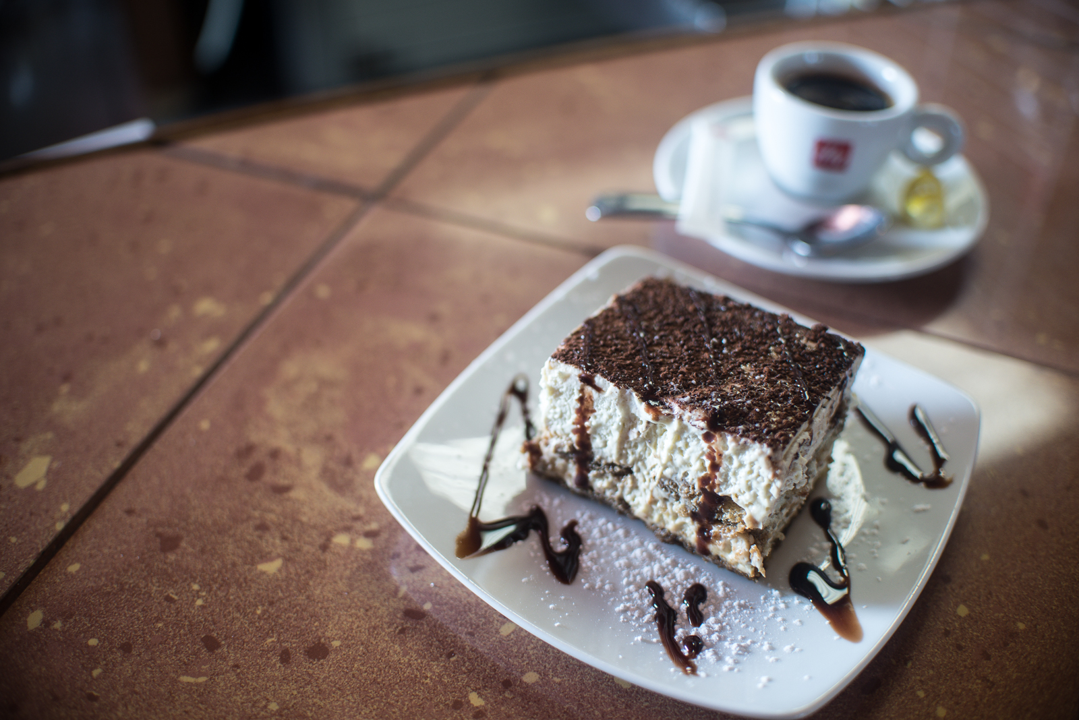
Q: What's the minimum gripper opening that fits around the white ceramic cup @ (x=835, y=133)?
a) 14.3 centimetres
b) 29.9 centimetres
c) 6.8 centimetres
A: c)
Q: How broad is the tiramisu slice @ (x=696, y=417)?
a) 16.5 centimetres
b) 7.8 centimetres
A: b)
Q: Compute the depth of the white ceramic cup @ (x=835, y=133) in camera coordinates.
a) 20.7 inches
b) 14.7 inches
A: b)
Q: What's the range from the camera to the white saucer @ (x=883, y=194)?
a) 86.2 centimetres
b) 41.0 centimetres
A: b)
